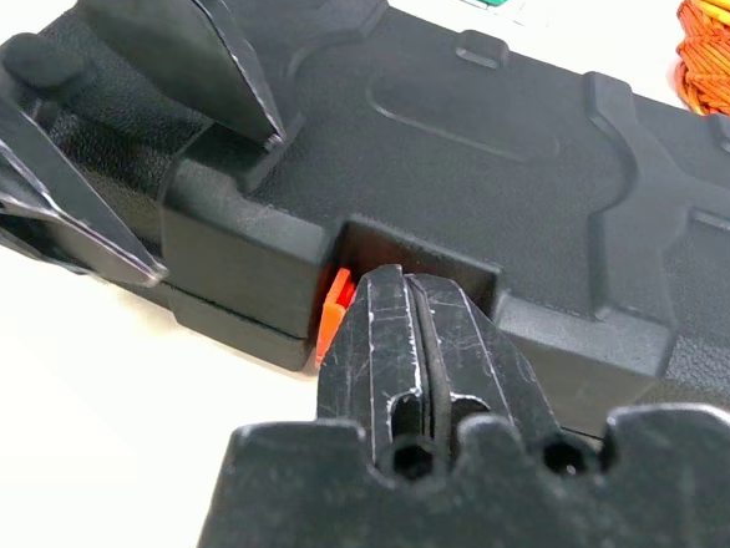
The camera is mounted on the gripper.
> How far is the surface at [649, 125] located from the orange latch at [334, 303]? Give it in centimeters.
13.1cm.
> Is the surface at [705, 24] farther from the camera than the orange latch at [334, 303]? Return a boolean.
True
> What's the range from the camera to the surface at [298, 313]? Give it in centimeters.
11.8cm.
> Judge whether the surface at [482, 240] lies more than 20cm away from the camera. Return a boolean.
False
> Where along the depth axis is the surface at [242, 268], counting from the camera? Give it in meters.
0.113m.
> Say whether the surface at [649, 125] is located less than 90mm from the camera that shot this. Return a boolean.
False
